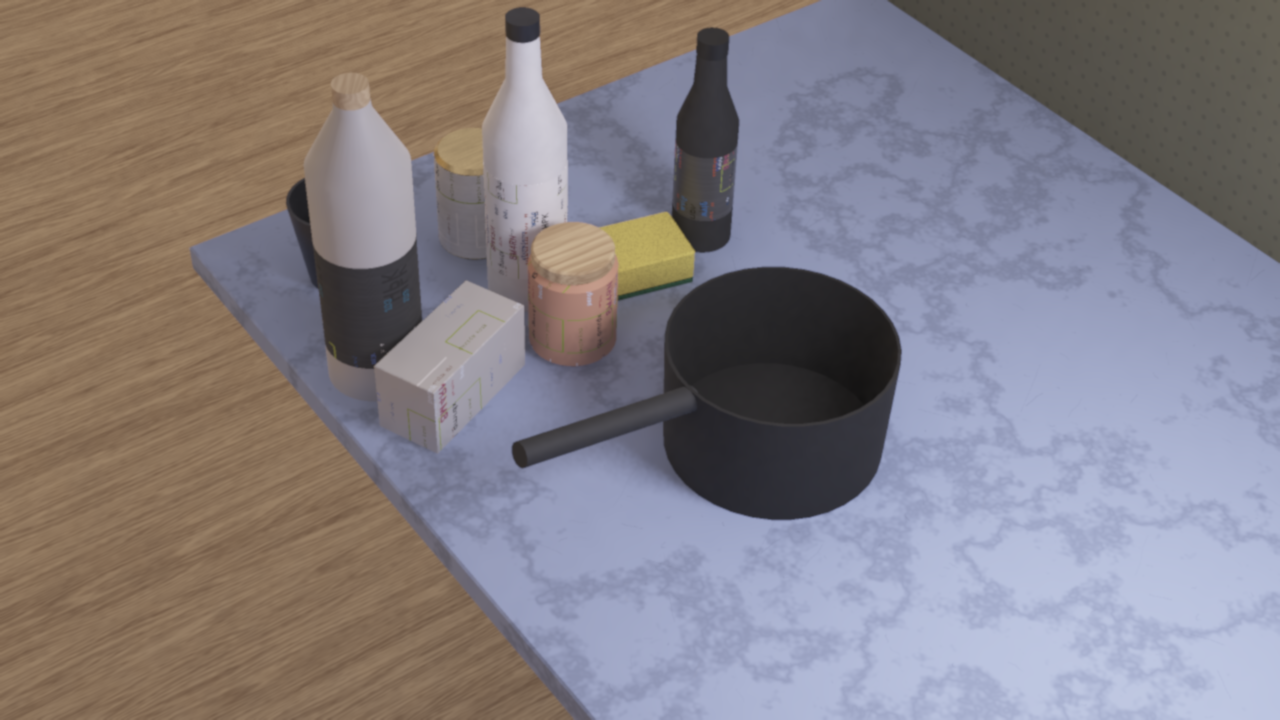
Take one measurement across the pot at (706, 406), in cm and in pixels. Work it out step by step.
Physical size: about 19.8 cm
Endpoints: (689, 487), (735, 271)
Size in pixels = sqrt((735 - 689)^2 + (487 - 271)^2) = 221 px
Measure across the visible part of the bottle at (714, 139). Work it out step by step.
Physical size: about 5.8 cm
Endpoints: (675, 138), (737, 141)
Size in pixels = sqrt((737 - 675)^2 + (141 - 138)^2) = 62 px
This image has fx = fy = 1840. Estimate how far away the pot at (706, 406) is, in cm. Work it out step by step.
Distance from the camera = focal length * physical size / size in pixels = 1840 * 19.8 / 221 = 164.9 cm
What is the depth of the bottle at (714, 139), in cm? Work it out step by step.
Distance from the camera = focal length * physical size / size in pixels = 1840 * 5.8 / 62 = 172.1 cm
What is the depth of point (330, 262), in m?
1.548
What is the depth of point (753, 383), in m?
1.673
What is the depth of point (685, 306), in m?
1.593
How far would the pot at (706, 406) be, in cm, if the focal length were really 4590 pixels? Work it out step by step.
Distance from the camera = focal length * physical size / size in pixels = 4590 * 19.8 / 221 = 411.2 cm
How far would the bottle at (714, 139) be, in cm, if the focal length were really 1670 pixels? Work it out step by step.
Distance from the camera = focal length * physical size / size in pixels = 1670 * 5.8 / 62 = 156.2 cm
